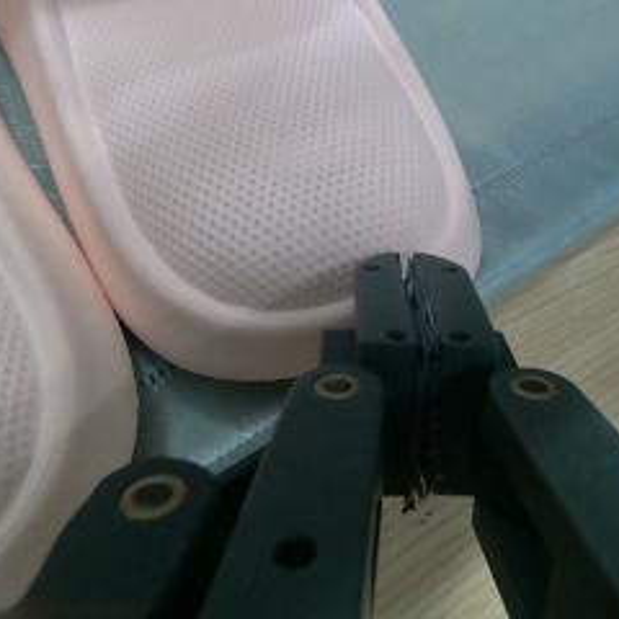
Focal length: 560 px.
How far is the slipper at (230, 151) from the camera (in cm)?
12.8
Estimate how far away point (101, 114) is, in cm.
11.9
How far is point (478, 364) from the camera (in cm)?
8.1
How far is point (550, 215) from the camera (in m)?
0.16
